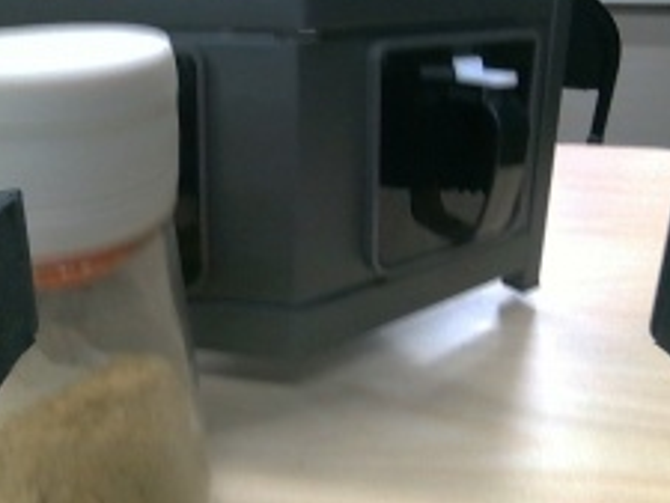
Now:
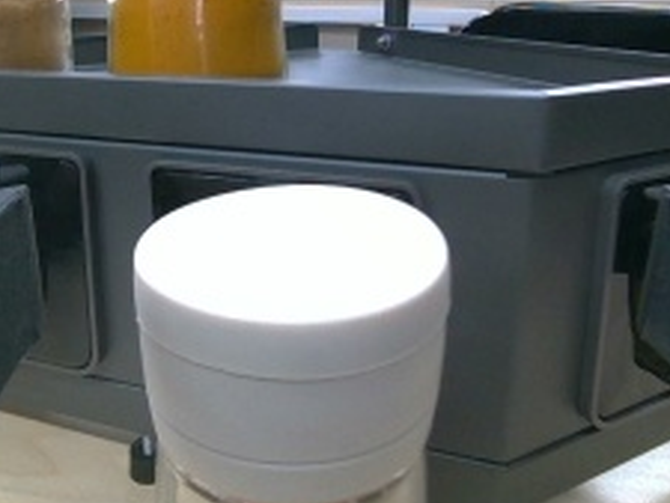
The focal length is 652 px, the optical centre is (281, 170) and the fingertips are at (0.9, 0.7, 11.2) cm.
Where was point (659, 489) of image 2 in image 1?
[453, 341]
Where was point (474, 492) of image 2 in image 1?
[273, 335]
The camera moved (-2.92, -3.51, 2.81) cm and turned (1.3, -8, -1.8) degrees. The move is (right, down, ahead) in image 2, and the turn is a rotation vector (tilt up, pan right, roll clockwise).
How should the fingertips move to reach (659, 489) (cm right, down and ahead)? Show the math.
In image 1: (453, 341)
Lens distortion: small
Without the rotation = (453, 341) rotated by (-1.3, 8, 1.8) degrees = (550, 373)
Parallax in y = 373 - 489 = -116 px
Pixels from centre = 373 - 170 = 203 px
Depth = (focal length * move down - pixels from centre * move ahead) / parallax = (652 * (-3.51) - 203 * 2.81) / (-116) = (-2288.52 - 570.43) / (-116) = -2858.95 / (-116) = 24.6 cm
Right of the camera ~ 14.4 cm
Down from the camera ~ 12.3 cm
Offset = (right, down, depth) - fingertips = (14.4, 12.3, 24.6) - (0.9, 0.7, 11.2) = (13.5, 11.6, 13.4) cm
If I closed now, would that point be between the fingertips? no
